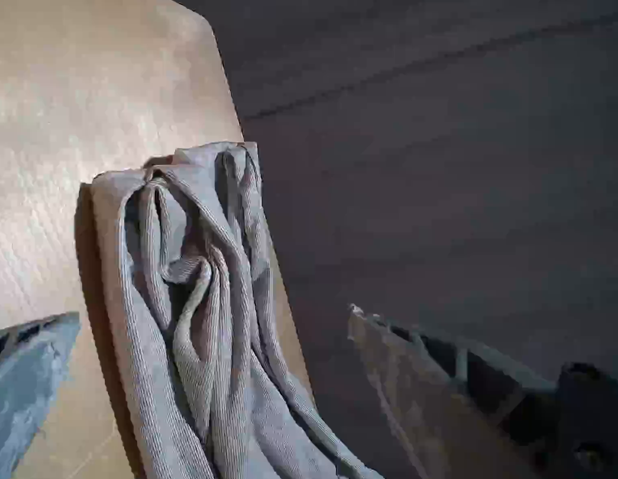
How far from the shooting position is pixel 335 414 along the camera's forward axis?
3.951ft

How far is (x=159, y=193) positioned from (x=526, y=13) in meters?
1.003

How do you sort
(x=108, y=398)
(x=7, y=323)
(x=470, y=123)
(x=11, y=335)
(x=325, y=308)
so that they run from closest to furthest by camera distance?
(x=11, y=335) → (x=7, y=323) → (x=108, y=398) → (x=470, y=123) → (x=325, y=308)

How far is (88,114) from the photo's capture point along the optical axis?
0.747ft

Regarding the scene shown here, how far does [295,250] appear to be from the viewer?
1099mm

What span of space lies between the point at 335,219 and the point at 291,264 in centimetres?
17.7

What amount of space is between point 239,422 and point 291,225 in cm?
86.6

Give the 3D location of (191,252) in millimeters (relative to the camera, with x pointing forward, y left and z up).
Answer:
(236, 71, -9)

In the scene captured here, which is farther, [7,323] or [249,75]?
[249,75]

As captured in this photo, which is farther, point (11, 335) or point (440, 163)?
point (440, 163)

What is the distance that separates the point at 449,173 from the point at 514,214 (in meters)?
0.180

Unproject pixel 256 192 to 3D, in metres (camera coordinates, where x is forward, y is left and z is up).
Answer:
(0.339, 0.043, 0.040)

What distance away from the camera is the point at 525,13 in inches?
33.87

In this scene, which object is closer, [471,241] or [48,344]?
[48,344]

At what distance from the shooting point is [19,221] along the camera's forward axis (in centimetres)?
16.8

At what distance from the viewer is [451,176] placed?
38.74 inches

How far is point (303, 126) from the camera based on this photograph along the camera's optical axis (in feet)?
3.302

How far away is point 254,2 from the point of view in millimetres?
940

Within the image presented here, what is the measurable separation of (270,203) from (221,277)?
854 millimetres

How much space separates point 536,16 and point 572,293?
65.5 centimetres

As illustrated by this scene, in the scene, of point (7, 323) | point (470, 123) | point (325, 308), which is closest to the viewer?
point (7, 323)

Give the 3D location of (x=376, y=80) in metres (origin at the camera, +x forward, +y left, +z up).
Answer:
(0.952, -0.171, 0.380)

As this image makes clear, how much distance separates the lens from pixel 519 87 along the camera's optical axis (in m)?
0.907
